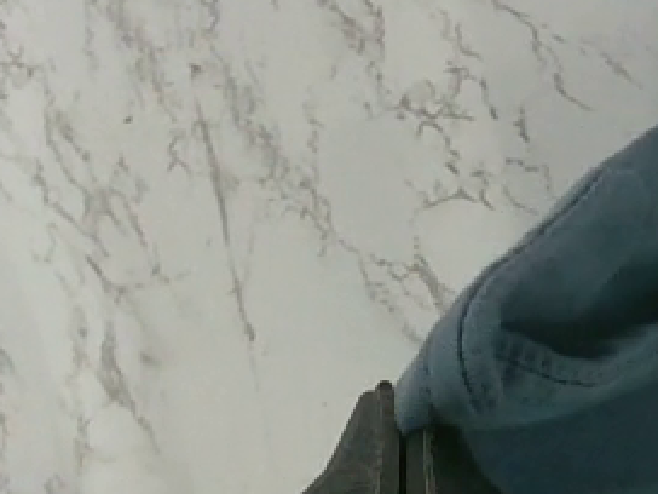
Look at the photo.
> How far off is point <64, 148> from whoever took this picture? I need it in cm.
38.2 cm
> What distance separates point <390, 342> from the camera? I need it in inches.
11.8 in
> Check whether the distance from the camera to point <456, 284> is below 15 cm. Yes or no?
no
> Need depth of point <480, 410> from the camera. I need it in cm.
13.5 cm
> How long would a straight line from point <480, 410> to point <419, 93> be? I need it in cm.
16.9 cm
